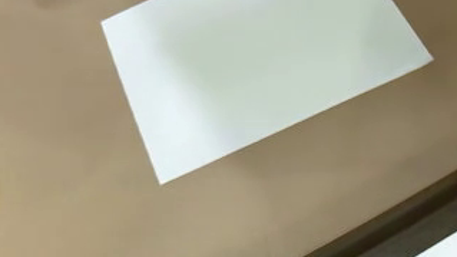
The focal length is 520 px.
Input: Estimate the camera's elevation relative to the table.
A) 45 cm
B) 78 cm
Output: A
